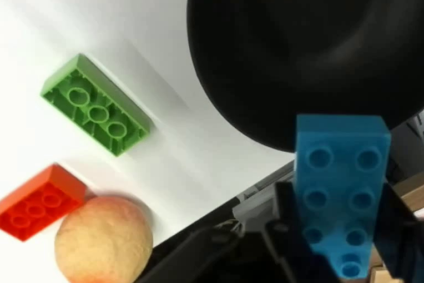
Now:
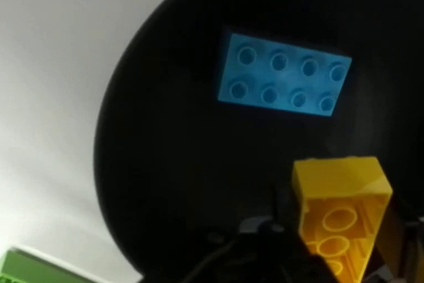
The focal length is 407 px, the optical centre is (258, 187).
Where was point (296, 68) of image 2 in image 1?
out of view
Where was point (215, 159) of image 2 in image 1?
[262, 19]
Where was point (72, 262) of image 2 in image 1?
[125, 83]
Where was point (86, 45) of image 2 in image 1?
out of view
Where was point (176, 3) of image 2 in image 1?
out of view
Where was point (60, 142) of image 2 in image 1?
out of view
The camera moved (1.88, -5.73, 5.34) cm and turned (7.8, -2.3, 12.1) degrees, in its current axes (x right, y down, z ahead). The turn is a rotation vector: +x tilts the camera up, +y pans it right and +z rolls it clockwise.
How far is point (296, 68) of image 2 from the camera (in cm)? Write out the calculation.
Same point in image 1: out of view, so can't triangulate
Estimated depth ≈ 19.7 cm
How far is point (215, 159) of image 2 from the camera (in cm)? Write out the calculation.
Same point in image 1: (262, 19)
Lens distortion: small
With the camera's turn undone = (262, 19) rotated by (-7.8, 2.3, -12.1) degrees = (250, 81)
Shift in y = 81 - 159 = -78 px
Pixels from centre = 81 - 187 = -106 px
Depth = (focal length · move down - pixels from centre · move ahead) / shift = (407 · (-5.73) - (-106) · 5.34) / (-78) = (-2332.11 - (-566.04)) / (-78) = -1766.07 / (-78) = 22.6 cm
